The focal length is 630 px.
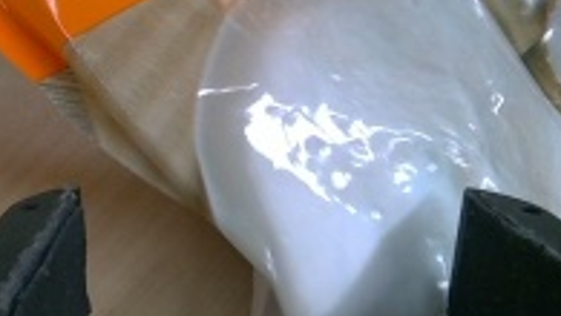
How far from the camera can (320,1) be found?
10.0 cm

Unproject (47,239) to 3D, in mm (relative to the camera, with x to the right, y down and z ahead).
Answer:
(-30, 11, 77)

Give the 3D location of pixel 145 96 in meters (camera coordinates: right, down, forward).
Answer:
(-0.018, -0.008, 0.083)

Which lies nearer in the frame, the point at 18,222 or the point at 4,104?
the point at 18,222

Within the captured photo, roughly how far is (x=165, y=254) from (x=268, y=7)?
0.065 meters

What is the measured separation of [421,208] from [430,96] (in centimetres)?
1.9

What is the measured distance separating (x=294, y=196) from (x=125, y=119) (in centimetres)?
2.6

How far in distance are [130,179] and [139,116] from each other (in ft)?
0.217

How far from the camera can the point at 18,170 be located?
5.27 inches

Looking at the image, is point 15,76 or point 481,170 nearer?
point 481,170

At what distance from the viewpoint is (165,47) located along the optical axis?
8.7 cm

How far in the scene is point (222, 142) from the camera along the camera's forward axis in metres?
0.086

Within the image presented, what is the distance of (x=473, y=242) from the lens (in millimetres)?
90

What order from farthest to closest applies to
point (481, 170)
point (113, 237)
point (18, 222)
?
point (113, 237), point (481, 170), point (18, 222)

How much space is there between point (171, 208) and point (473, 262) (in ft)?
0.250

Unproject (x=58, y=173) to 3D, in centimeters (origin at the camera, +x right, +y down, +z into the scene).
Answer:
(-5.0, 0.4, 13.8)

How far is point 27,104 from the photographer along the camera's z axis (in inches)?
5.69

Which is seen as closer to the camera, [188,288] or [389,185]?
[389,185]

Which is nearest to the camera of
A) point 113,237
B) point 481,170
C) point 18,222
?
point 18,222

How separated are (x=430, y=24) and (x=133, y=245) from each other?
76 millimetres

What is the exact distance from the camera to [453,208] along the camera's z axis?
9.8 cm

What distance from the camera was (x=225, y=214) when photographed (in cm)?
8.4

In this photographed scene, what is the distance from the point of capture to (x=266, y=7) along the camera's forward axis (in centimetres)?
9.6
